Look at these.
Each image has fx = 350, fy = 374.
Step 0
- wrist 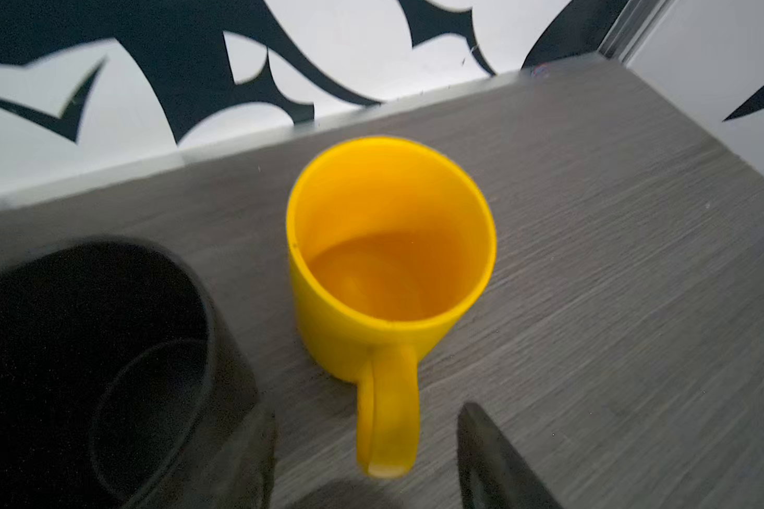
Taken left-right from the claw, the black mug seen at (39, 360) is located 11 cm left.
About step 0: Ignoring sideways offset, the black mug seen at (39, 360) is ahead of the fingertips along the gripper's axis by 3 cm.
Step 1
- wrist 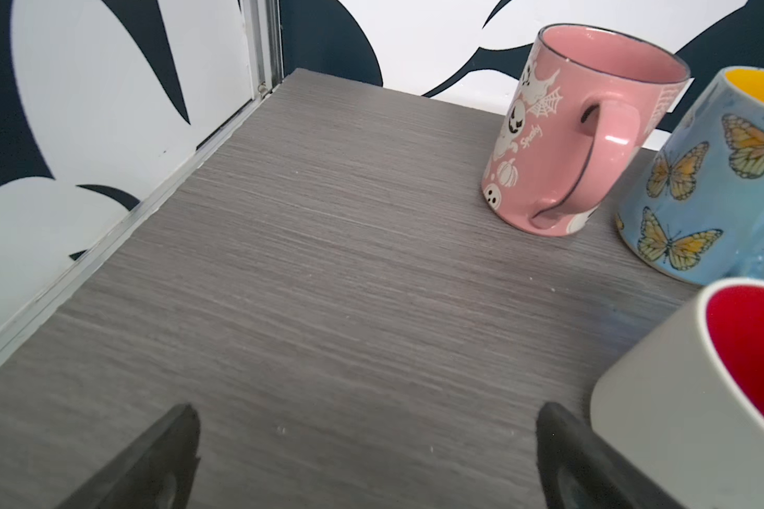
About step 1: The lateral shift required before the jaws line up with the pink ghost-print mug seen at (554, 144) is 12 cm right.
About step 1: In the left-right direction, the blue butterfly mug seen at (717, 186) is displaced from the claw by 21 cm right.
